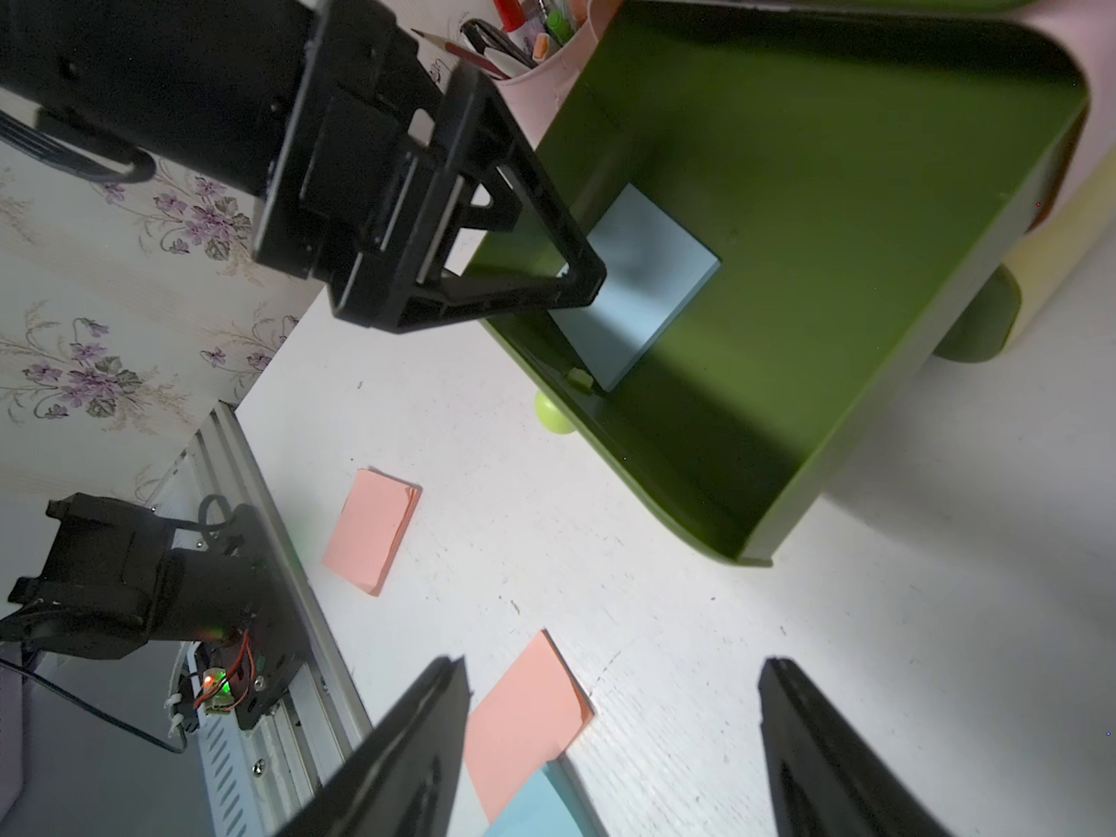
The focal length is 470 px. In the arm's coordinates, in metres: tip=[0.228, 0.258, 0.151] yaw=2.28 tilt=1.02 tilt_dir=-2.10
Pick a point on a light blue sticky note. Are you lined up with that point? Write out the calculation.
Light blue sticky note: pixel (660, 266)
Spot straight below the gripper: (756, 679)
Error right in the image ≈ -0.006 m
Error up in the image ≈ 0.163 m
Image right, in the arm's axes = (cos(yaw), sin(yaw)) = (cos(2.28), sin(2.28)) = (-0.651, 0.759)
Image up, in the arm's axes = (-sin(yaw), cos(yaw)) = (-0.759, -0.651)
Move = error right · image right + error up · image up = -0.006 · (-0.651, 0.759) + 0.163 · (-0.759, -0.651) = (-0.120, -0.111) m
New position = tip + move = (0.228, 0.258) + (-0.120, -0.111) = (0.108, 0.147) m
Distance to move = √((-0.120)² + (-0.111)²) = 0.163 m
Lined up (within 0.02 m)? 0.163 ≥ 0.02, so no
